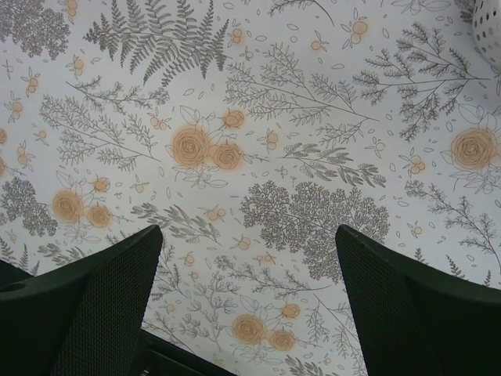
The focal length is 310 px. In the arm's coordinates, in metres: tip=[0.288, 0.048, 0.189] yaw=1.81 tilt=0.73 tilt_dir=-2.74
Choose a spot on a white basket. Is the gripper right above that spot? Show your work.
White basket: at (488, 30)
Where the gripper would land: (275, 184)
Offset right in the picture ≈ 0.168 m
Offset up in the picture ≈ 0.130 m
Picture right, in the arm's axes = (cos(yaw), sin(yaw)) = (cos(1.81), sin(1.81)) = (-0.237, 0.972)
Picture up, in the arm's axes = (-sin(yaw), cos(yaw)) = (-0.972, -0.237)
Move = offset right * picture right + offset up * picture up = 0.168 * (-0.237, 0.972) + 0.130 * (-0.972, -0.237) = (-0.166, 0.132) m
Target = tip + move = (0.288, 0.048) + (-0.166, 0.132) = (0.122, 0.180) m
Distance to move = sqrt((-0.166)^2 + 0.132^2) = 0.212 m
Lined up (within 0.02 m)? 0.212 >= 0.02, so no
